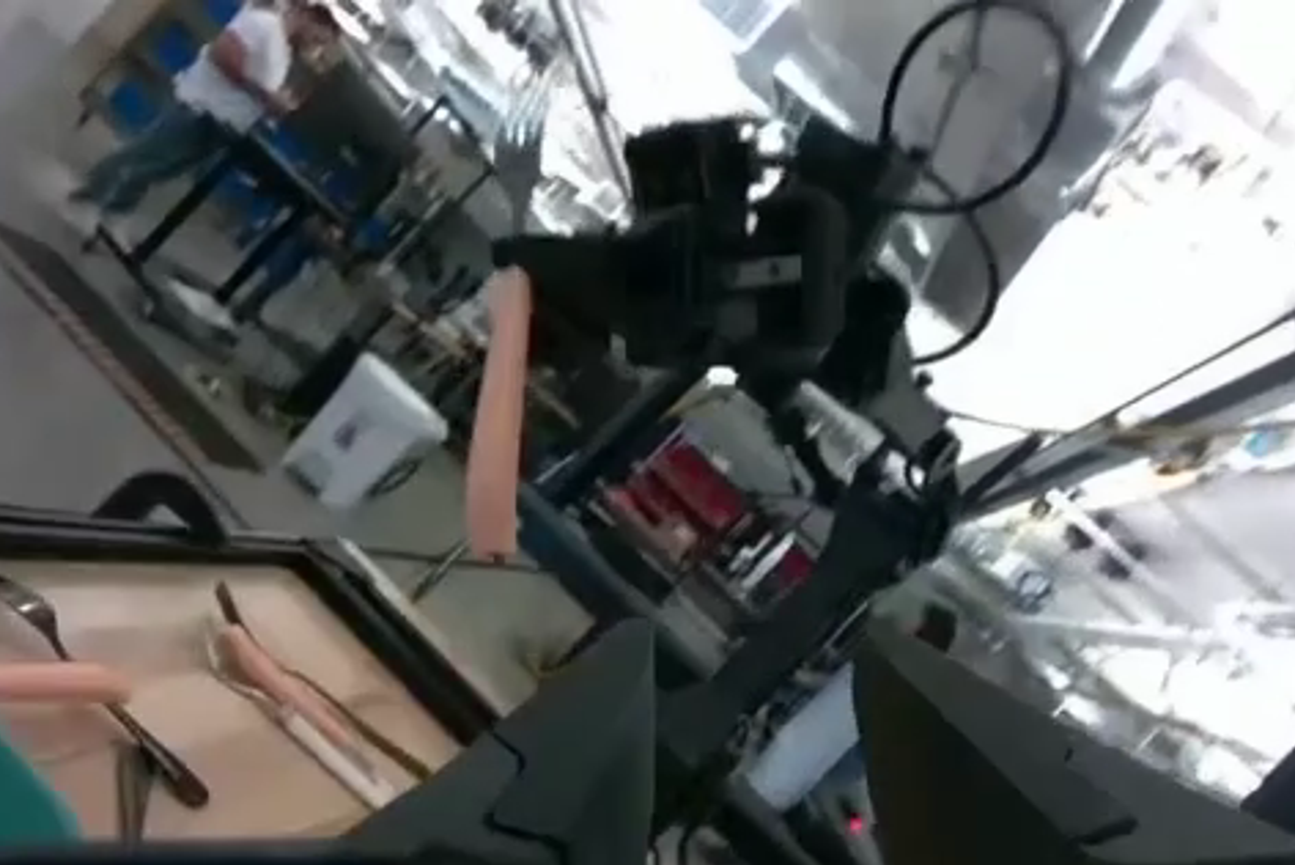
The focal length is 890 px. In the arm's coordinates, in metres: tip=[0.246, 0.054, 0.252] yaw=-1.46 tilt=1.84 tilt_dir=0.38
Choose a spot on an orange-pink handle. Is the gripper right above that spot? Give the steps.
Orange-pink handle: at (495, 448)
Spot straight below the gripper: below the image
Gap right in the image ≈ -0.088 m
Gap up in the image ≈ 0.216 m
Image right, in the arm's axes = (cos(yaw), sin(yaw)) = (cos(-1.46), sin(-1.46)) = (0.111, -0.994)
Image up, in the arm's axes = (-sin(yaw), cos(yaw)) = (0.994, 0.111)
Move = gap right × image right + gap up × image up = -0.088 × (0.111, -0.994) + 0.216 × (0.994, 0.111) = (0.205, 0.111) m
Target = tip + move = (0.246, 0.054) + (0.205, 0.111) = (0.451, 0.165) m
Length of the move = √(0.205² + 0.111²) = 0.233 m
Lined up (within 0.02 m)? 0.233 ≥ 0.02, so no
